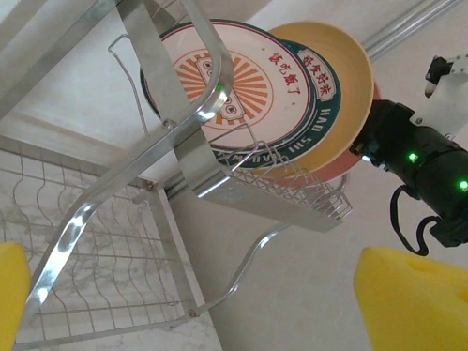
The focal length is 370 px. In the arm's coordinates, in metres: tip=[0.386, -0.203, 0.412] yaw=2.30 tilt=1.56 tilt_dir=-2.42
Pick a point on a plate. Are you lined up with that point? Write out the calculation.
Plate: at (288, 105)
Where the gripper would land if it went straight down: below the picture
Gap right in the picture ≈ 0.123 m
Gap up in the picture ≈ 0.285 m
Picture right, in the arm's axes = (cos(yaw), sin(yaw)) = (cos(2.30), sin(2.30)) = (-0.666, 0.746)
Picture up, in the arm's axes = (-sin(yaw), cos(yaw)) = (-0.746, -0.666)
Move = gap right · picture right + gap up · picture up = 0.123 · (-0.666, 0.746) + 0.285 · (-0.746, -0.666) = (-0.295, -0.098) m
New position = tip + move = (0.386, -0.203) + (-0.295, -0.098) = (0.091, -0.301) m
Length of the move = √((-0.295)² + (-0.098)²) = 0.311 m
Lined up (within 0.02 m)? 0.311 ≥ 0.02, so no
